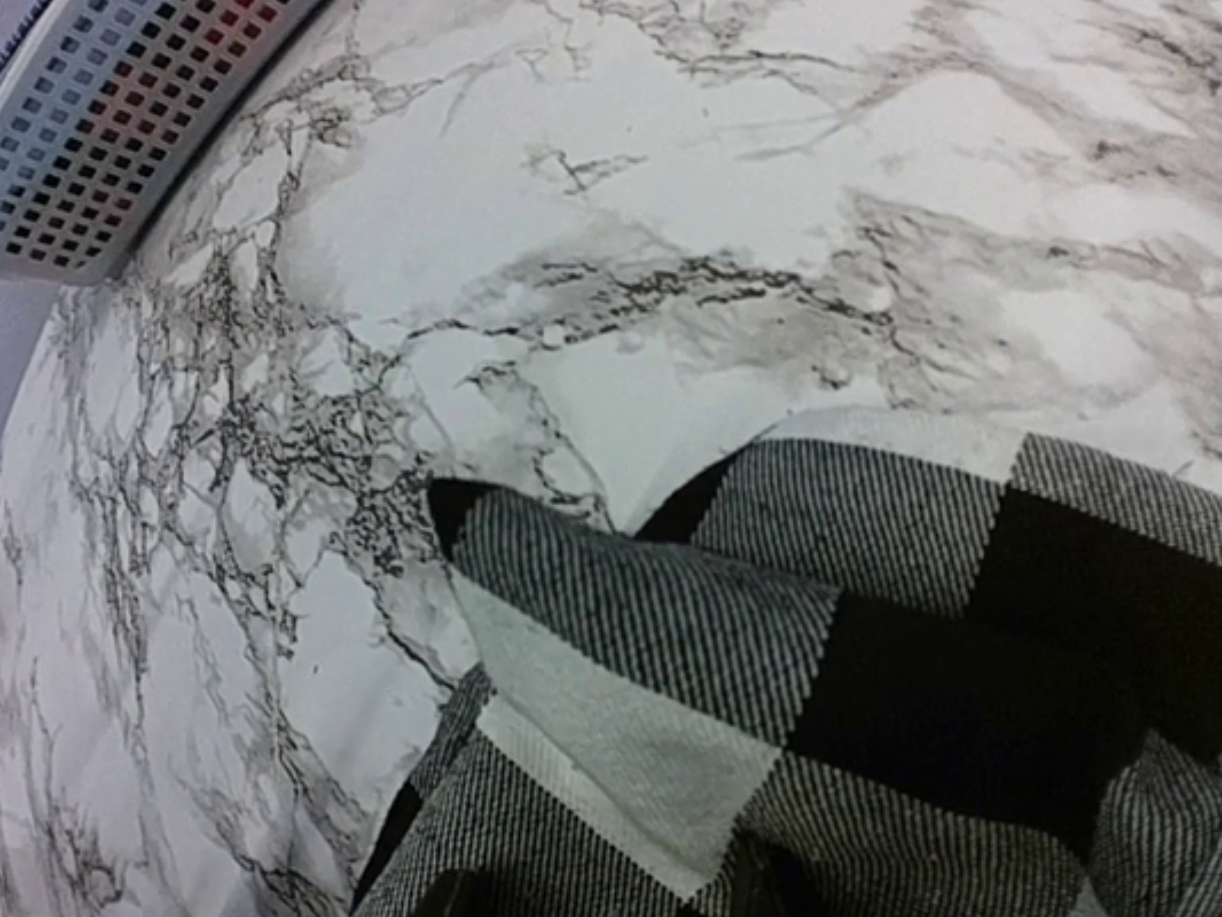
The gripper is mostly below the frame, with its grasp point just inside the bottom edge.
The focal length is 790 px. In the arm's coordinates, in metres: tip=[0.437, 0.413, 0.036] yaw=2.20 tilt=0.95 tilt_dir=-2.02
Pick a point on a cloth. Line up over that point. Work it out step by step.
Cloth: at (1016, 682)
Spot straight below the gripper: (606, 903)
Gap right in the image ≈ 0.052 m
Gap up in the image ≈ 0.024 m
Image right, in the arm's axes = (cos(yaw), sin(yaw)) = (cos(2.20), sin(2.20)) = (-0.589, 0.808)
Image up, in the arm's axes = (-sin(yaw), cos(yaw)) = (-0.808, -0.589)
Move = gap right × image right + gap up × image up = 0.052 × (-0.589, 0.808) + 0.024 × (-0.808, -0.589) = (-0.050, 0.028) m
Target = tip + move = (0.437, 0.413) + (-0.050, 0.028) = (0.387, 0.441) m
Length of the move = √((-0.050)² + 0.028²) = 0.057 m
Lined up already (within 0.02 m)? 0.057 ≥ 0.02, so no
